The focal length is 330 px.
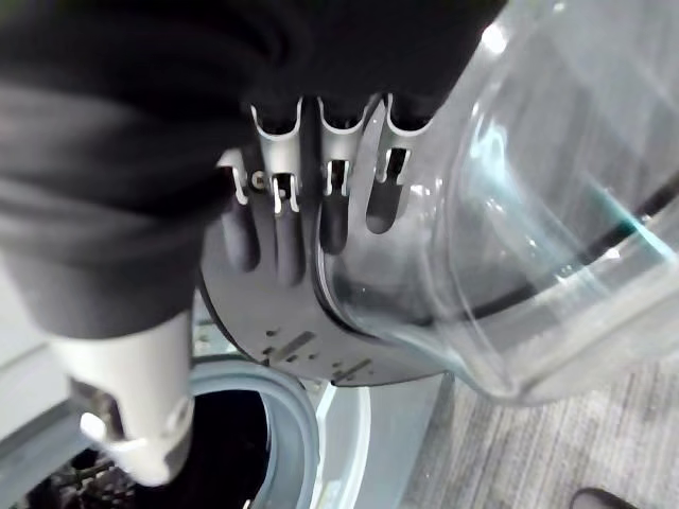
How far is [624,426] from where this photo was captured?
24.21 inches

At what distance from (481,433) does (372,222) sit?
641mm

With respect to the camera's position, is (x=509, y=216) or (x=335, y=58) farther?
(x=509, y=216)

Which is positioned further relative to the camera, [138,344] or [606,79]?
[606,79]

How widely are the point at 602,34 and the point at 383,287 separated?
0.668 feet

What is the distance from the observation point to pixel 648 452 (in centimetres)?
61.0

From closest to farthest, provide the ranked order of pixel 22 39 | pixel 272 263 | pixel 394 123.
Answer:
pixel 22 39 < pixel 394 123 < pixel 272 263

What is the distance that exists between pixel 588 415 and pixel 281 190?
753 mm

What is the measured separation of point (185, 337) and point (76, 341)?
0.065 feet

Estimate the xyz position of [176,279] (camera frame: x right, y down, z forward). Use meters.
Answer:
(-0.031, 0.001, 0.066)

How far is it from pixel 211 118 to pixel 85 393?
0.061 metres

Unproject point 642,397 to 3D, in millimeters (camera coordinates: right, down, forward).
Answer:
(582, 232, 621)

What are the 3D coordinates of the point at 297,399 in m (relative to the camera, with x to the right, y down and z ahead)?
(-0.038, 0.140, 0.369)

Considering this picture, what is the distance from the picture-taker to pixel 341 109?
0.109 metres

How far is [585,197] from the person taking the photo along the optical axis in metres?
0.227

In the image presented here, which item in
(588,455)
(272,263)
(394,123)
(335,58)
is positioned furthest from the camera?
(588,455)

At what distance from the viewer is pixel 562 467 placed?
0.616m

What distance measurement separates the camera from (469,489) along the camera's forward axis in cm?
62.9

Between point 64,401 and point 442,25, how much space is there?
0.310 metres

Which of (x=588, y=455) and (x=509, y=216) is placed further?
(x=588, y=455)

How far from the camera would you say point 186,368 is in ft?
0.262

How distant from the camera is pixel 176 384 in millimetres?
77

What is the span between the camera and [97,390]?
6.8 cm
